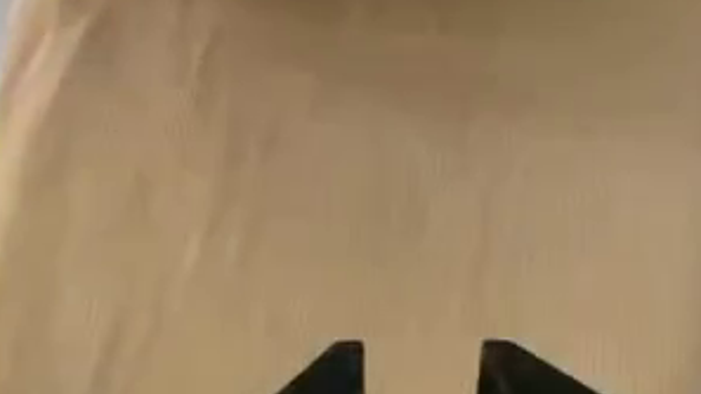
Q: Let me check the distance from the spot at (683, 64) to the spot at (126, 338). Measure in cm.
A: 16.7 centimetres
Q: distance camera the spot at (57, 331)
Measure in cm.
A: 19.0 centimetres
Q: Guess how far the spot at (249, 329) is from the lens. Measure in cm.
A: 19.2 centimetres
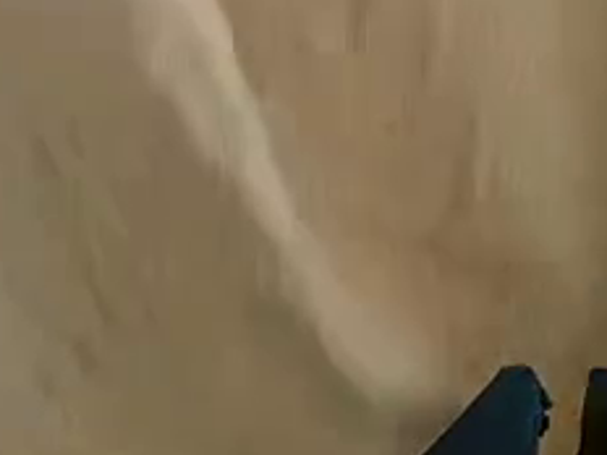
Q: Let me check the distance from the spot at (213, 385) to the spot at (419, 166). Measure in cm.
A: 3.6 centimetres
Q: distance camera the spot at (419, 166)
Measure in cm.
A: 10.5 centimetres
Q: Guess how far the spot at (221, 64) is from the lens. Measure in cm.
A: 10.5 centimetres
